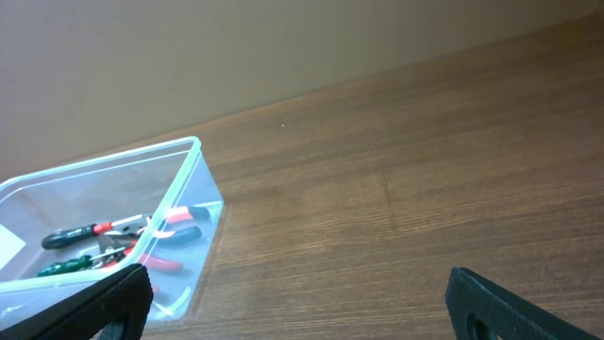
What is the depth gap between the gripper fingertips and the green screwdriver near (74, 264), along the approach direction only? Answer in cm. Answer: 21 centimeters
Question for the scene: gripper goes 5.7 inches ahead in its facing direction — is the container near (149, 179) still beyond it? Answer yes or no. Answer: yes
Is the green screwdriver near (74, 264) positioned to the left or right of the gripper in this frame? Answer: left
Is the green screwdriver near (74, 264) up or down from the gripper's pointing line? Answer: down
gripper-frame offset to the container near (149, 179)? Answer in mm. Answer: 197 millimeters to the left; 107 millimeters down; 283 millimeters forward
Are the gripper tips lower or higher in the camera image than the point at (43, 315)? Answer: higher
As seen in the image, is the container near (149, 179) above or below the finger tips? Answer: above
